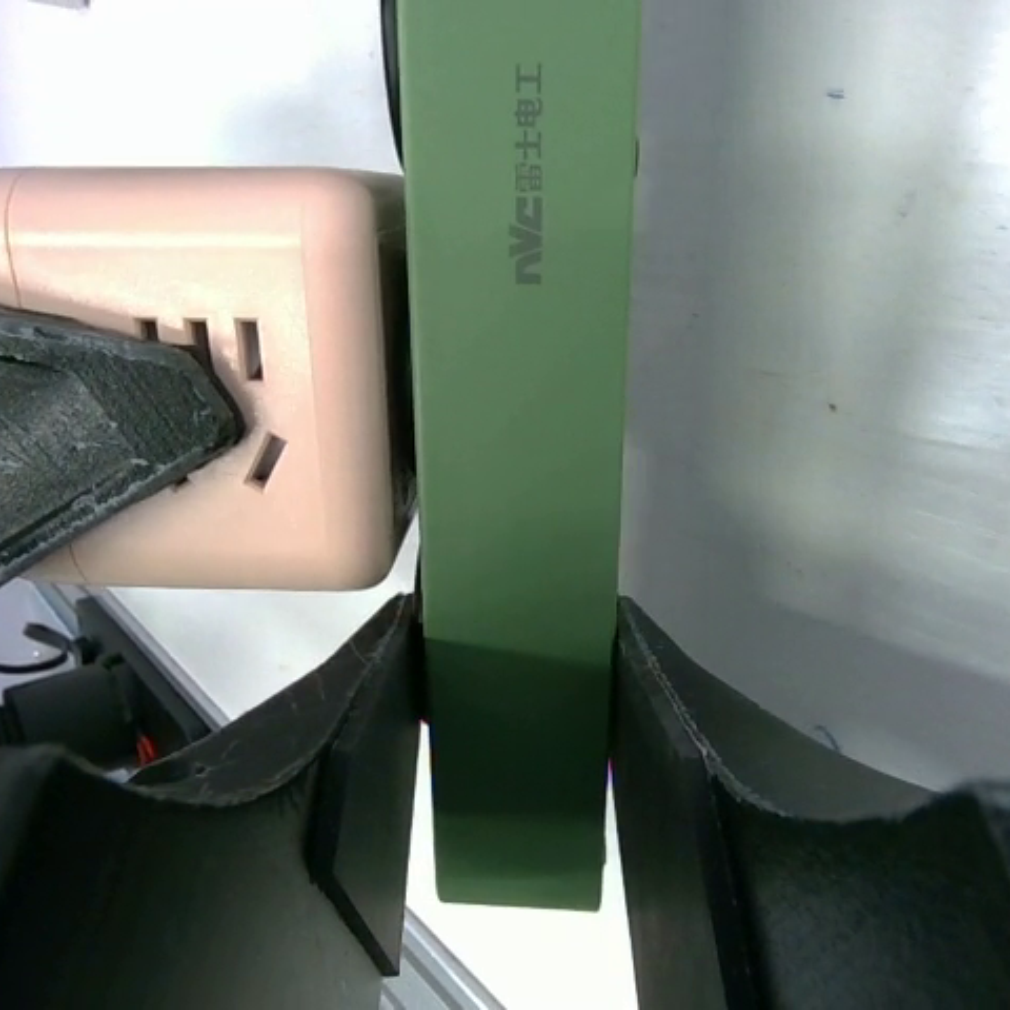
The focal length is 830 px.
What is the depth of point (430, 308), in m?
0.107
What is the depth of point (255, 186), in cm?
10.1
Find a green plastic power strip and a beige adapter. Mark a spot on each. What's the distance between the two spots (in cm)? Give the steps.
Green plastic power strip: pixel (518, 93), depth ≈ 9.8 cm
Beige adapter: pixel (247, 268), depth ≈ 10.1 cm
Difference across the image ≈ 3.9 cm
Depth difference = 10.1 - 9.8 = 0.3 cm
Distance = √(difference across the image² + depth difference²) = √(3.9² + 0.3²) = 3.9 cm
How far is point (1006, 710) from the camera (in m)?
0.125
